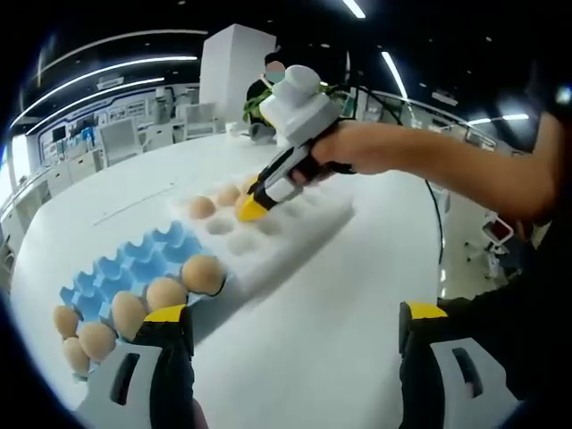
- Who's farther from the camera here, the surface at 390,309 or the counter at 313,357? Return JSON.
- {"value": "surface at 390,309"}
- How far off is the surface at 319,143 from whoever took this picture? Answer in mm. Return JSON.
- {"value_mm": 186}
- Which sits further from the lens, the surface at 266,339 or the surface at 295,161? Return JSON.
- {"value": "surface at 295,161"}
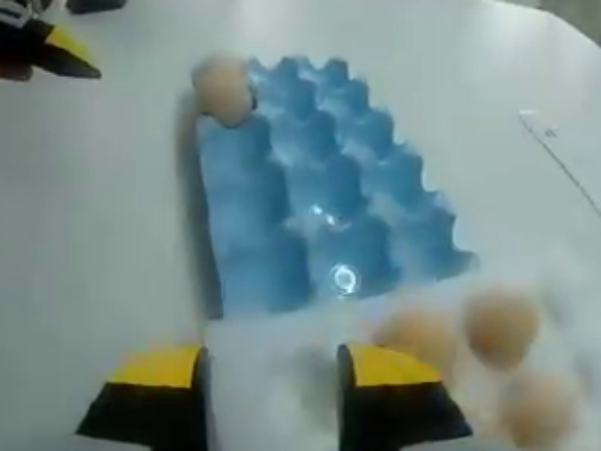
- Who's farther from the camera here, the surface at 505,133 or the surface at 309,205? Return JSON.
- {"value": "surface at 505,133"}
- How far off is the surface at 598,265 from whoever took this picture? Answer in mm. Return JSON.
- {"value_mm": 259}
- Which sits further from the lens, the surface at 354,51 or the surface at 332,284? Return JSON.
- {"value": "surface at 354,51"}
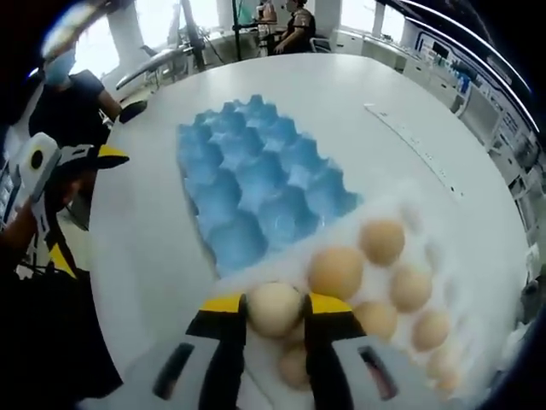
- Who's farther from the camera here, the egg at 274,308 or the surface at 193,86? Return JSON.
- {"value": "surface at 193,86"}
- How far off is the surface at 186,213 from whoever took this picture? Answer in mm. Return JSON.
- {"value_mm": 188}
- Which sits further from the lens, the surface at 163,341 or the surface at 229,80? Return JSON.
- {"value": "surface at 229,80"}
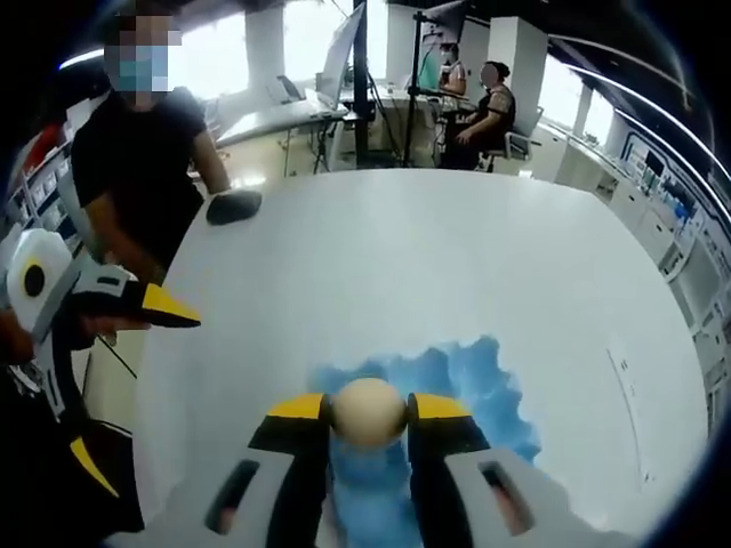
- Who's farther from the camera here, the dark computer mouse at 233,207 or the blue egg tray at 457,394? Return JSON.
- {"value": "dark computer mouse"}
- How far off is the surface at 288,200 from whoever took this picture? Answer in mm. Return JSON.
- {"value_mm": 366}
- Which sits further from the lens, the tan egg at 368,411 or the surface at 276,156? Return JSON.
- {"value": "surface at 276,156"}
